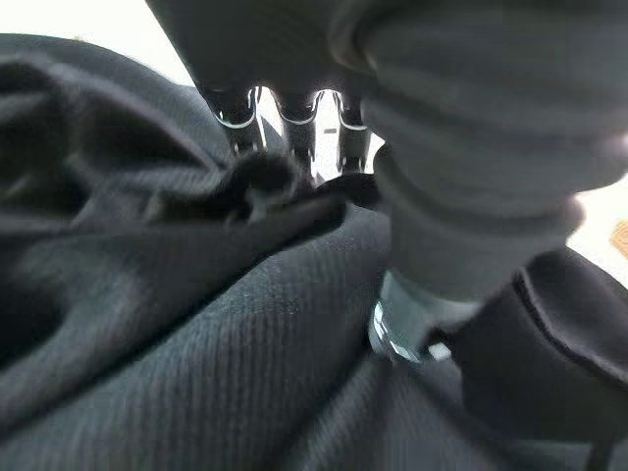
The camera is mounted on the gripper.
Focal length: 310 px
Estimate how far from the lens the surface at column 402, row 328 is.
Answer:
approx. 8.0cm
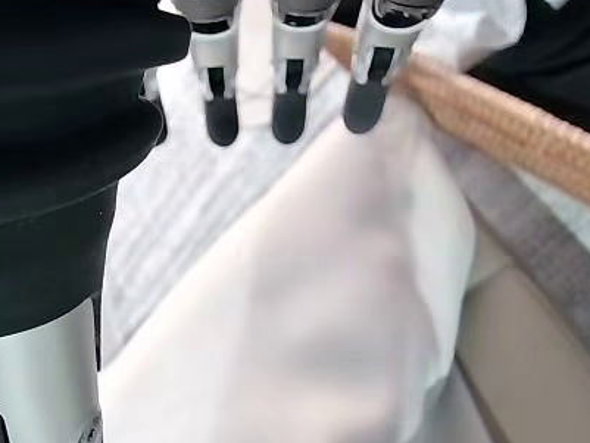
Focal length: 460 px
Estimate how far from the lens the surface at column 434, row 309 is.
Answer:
approx. 29.0cm
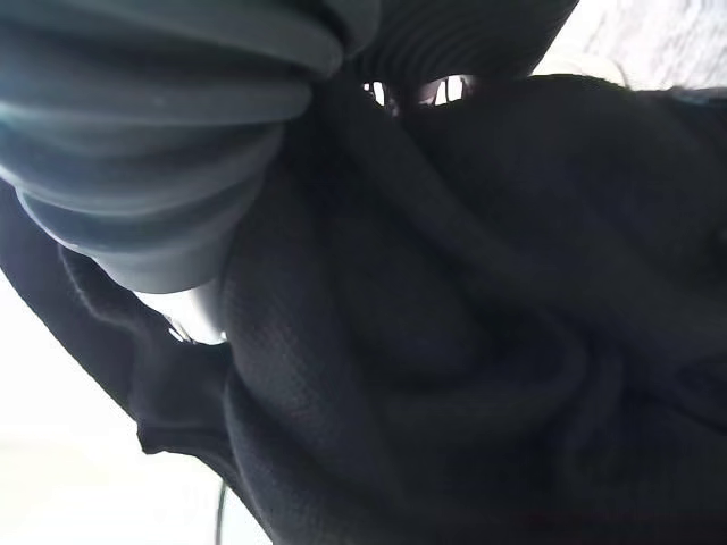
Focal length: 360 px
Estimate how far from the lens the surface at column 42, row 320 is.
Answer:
approx. 7.2cm
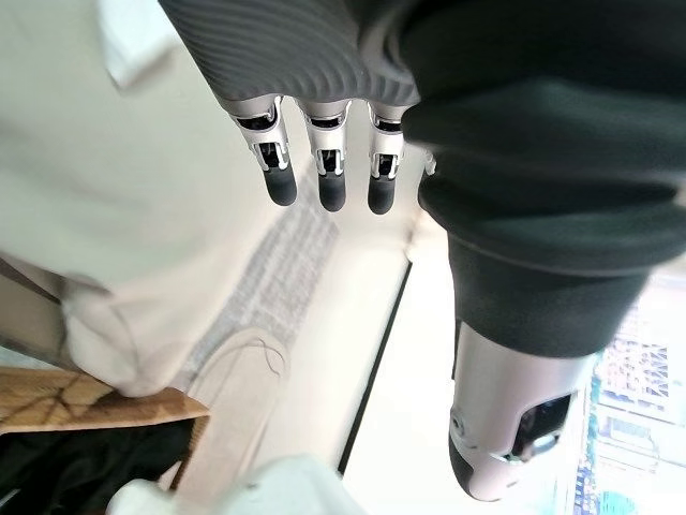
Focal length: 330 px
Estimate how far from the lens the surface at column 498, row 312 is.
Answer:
approx. 6.9cm
